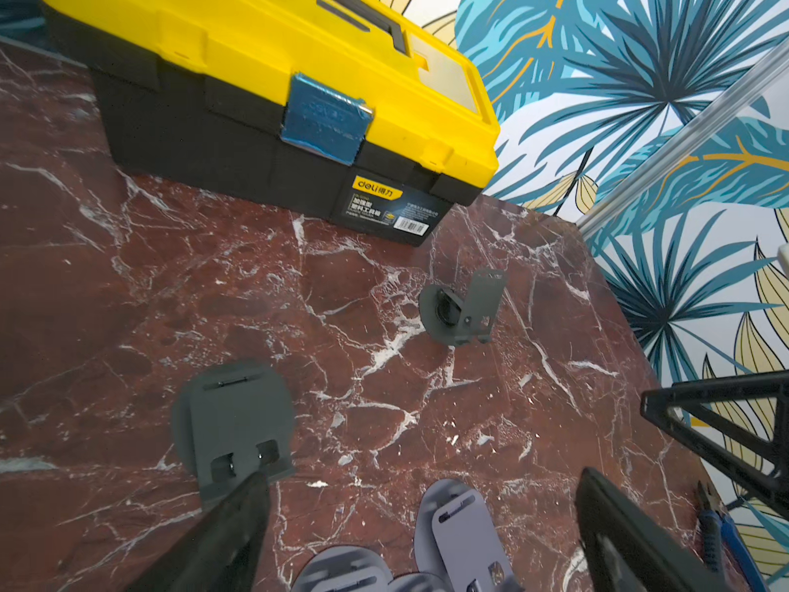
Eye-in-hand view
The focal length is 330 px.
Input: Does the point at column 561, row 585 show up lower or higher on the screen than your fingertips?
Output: lower
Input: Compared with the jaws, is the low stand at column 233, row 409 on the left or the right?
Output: left
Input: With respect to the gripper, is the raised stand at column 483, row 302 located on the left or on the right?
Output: right
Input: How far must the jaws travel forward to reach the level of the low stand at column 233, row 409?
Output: 12.1 centimetres
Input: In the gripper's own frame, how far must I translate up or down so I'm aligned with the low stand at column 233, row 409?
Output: down: 9.4 centimetres
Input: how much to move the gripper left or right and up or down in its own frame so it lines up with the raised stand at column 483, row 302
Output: right: 7.0 centimetres, then down: 9.1 centimetres
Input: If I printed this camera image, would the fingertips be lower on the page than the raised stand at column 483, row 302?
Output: yes
